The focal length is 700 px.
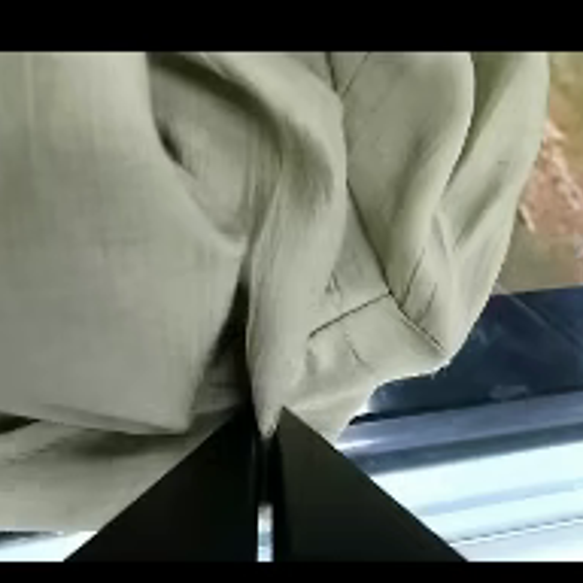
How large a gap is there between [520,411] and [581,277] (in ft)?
0.163

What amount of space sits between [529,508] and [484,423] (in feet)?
0.164

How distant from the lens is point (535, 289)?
0.218 meters

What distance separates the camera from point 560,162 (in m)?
0.202

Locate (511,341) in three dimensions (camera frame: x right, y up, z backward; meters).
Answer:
(0.070, -0.016, -0.225)

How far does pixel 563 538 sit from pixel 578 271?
4.60 inches

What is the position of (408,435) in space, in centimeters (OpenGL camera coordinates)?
(3.9, -4.8, -22.9)

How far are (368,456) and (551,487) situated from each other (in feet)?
0.259

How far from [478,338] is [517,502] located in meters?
0.078

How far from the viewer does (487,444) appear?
24.0 cm

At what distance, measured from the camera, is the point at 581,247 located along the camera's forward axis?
21.6 centimetres

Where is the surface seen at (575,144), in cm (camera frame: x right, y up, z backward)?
(7.8, 4.1, -20.1)

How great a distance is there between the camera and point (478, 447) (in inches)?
9.44

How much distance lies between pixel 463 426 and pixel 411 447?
1.9cm

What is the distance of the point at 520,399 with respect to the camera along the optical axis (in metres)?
0.236

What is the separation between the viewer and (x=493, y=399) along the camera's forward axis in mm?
232

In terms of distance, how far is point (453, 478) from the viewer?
243 millimetres

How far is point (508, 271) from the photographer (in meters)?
0.211
